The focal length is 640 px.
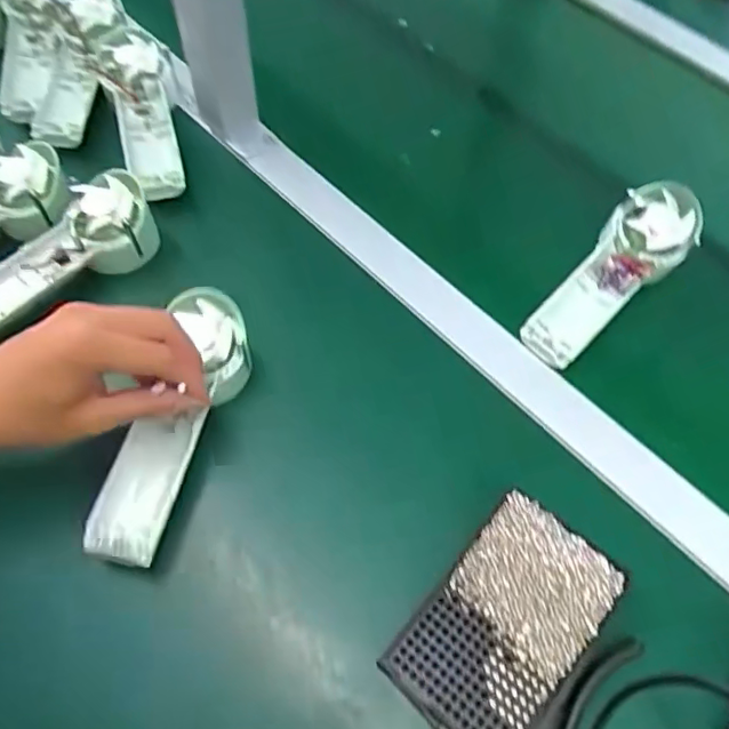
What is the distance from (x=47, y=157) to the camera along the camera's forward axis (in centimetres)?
51.5

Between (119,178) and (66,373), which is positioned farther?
(119,178)

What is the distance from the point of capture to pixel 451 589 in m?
0.384

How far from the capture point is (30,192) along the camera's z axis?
489mm

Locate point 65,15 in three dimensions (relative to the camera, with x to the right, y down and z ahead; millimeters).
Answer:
(-277, -323, 593)

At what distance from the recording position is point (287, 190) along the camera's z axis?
0.569 meters

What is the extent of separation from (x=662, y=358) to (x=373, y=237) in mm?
248

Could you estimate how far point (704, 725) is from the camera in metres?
0.363

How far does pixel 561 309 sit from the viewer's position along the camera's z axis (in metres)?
0.493

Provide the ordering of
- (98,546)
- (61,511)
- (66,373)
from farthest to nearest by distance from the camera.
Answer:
1. (61,511)
2. (98,546)
3. (66,373)

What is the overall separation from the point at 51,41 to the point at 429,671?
24.65 inches

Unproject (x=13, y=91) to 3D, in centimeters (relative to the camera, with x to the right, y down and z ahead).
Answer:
(-32.3, -25.0, 58.8)

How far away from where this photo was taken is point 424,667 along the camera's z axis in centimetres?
36.6

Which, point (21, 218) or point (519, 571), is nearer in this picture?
point (519, 571)

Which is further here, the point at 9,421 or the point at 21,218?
the point at 21,218

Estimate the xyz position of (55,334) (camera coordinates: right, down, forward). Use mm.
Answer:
(-167, -16, 346)

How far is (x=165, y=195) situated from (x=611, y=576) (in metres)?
0.429

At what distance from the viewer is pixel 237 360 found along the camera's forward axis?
43.5 centimetres

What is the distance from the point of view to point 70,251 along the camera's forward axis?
1.563ft

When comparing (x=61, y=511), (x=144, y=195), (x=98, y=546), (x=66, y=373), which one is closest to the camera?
(x=66, y=373)

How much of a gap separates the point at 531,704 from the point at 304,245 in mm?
376

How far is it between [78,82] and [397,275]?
1.142ft

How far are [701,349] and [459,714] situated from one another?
1.042ft
